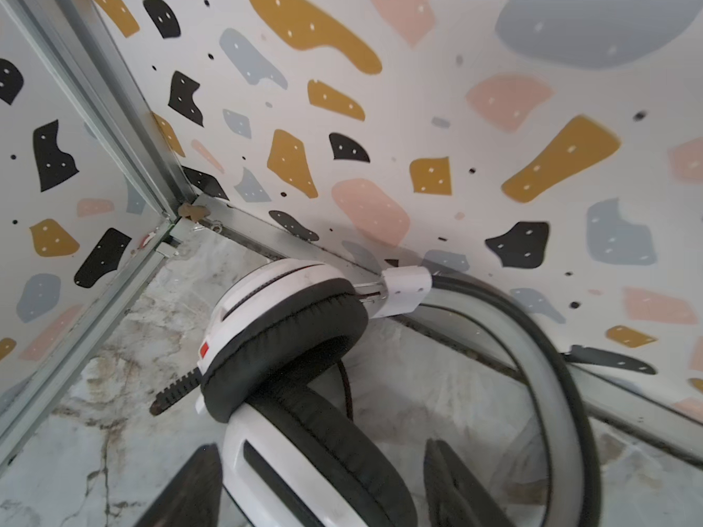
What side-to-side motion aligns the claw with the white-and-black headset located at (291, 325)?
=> 1.4 cm left
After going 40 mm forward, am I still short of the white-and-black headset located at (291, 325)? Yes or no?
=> Yes
